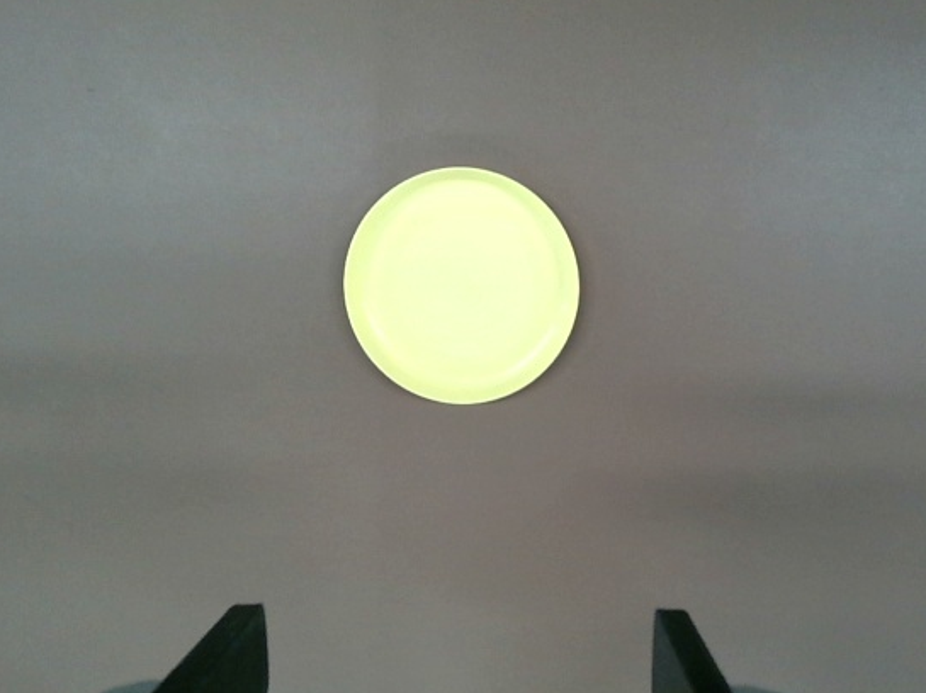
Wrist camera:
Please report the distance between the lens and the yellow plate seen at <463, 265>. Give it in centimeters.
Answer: 51.9 cm.
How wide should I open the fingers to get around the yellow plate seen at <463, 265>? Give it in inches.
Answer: 7.3 in.
